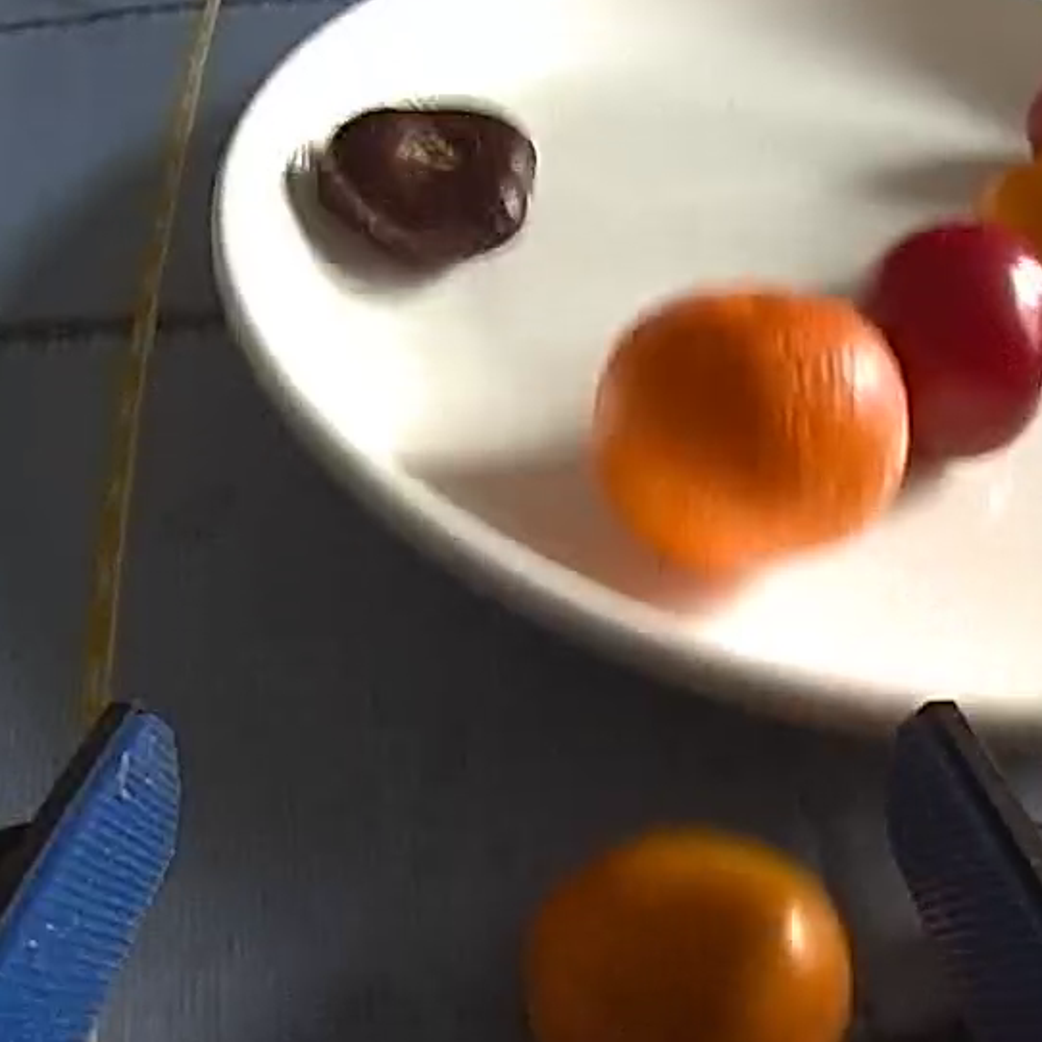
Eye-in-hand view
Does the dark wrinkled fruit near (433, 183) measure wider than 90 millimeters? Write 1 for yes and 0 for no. 0
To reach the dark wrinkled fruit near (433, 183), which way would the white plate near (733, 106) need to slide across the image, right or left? left
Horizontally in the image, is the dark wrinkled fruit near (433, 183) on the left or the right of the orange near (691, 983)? left
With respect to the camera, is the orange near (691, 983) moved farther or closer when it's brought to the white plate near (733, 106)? farther
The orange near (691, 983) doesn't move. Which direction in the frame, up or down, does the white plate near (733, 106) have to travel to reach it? down
